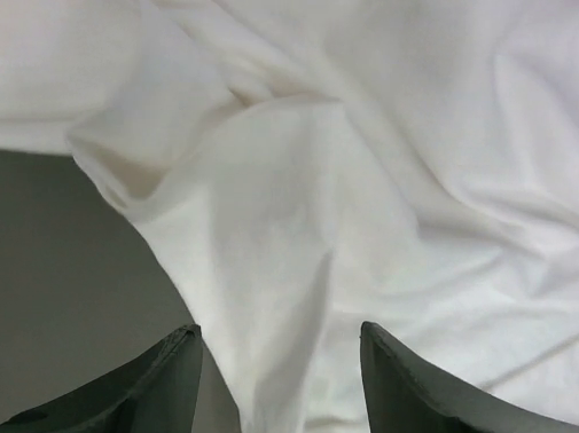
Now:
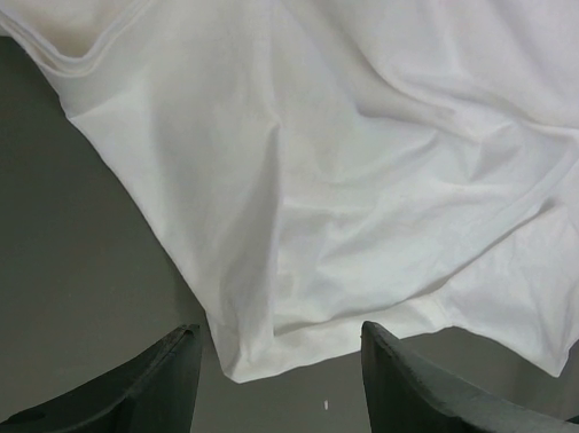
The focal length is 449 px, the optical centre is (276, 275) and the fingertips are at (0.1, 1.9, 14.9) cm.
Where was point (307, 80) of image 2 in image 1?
[369, 203]
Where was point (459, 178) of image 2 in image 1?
[519, 294]
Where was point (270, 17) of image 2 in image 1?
[338, 150]
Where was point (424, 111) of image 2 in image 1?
[491, 226]
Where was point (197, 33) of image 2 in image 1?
[263, 162]
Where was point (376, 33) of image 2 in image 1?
[448, 153]
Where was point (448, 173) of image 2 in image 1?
[508, 289]
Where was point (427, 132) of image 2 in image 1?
[490, 250]
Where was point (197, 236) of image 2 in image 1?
[239, 338]
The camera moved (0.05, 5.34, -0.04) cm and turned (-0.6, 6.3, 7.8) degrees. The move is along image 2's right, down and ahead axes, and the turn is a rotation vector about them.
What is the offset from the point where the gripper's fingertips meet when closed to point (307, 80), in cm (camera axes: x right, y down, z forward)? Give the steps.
In image 1: (369, 203)
Lens distortion: small
Without the rotation = (369, 203) rotated by (0.6, -6.3, -7.8) degrees = (308, 191)
Shift in y = 191 - 80 = 111 px
Pixels from centre = 191 - 275 = -84 px
Depth = (focal length * move down - pixels from centre * move ahead) / shift = (449 * 5.34 - (-84) * (-0.04)) / 111 = (2397.66 - 3.36) / 111 = 2394.3 / 111 = 21.6 cm
Right of the camera = (x - centre x) * depth / focal length = (307 - 276) * 21.6 / 449 = 1.5 cm
Down from the camera = (y - centre y) * depth / focal length = (80 - 275) * 21.6 / 449 = -9.4 cm
Offset = (right, down, depth) - fingertips = (1.5, -9.4, 21.6) - (0.1, 1.9, 14.9) = (1.4, -11.3, 6.7) cm
Is that point where the fingertips would close? no
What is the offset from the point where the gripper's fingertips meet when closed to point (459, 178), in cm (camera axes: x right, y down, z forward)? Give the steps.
In image 1: (519, 294)
Lens distortion: small
Without the rotation = (519, 294) rotated by (0.6, -6.3, -7.8) degrees = (459, 260)
Shift in y = 260 - 178 = 82 px
Pixels from centre = 260 - 275 = -15 px
Depth = (focal length * move down - pixels from centre * move ahead) / shift = (449 * 5.34 - (-15) * (-0.04)) / 82 = (2397.66 - 0.6) / 82 = 2397.06 / 82 = 29.2 cm
Right of the camera = (x - centre x) * depth / focal length = (459 - 276) * 29.2 / 449 = 11.9 cm
Down from the camera = (y - centre y) * depth / focal length = (178 - 275) * 29.2 / 449 = -6.3 cm
Offset = (right, down, depth) - fingertips = (11.9, -6.3, 29.2) - (0.1, 1.9, 14.9) = (11.8, -8.2, 14.3) cm
Is that point where the fingertips would close? no
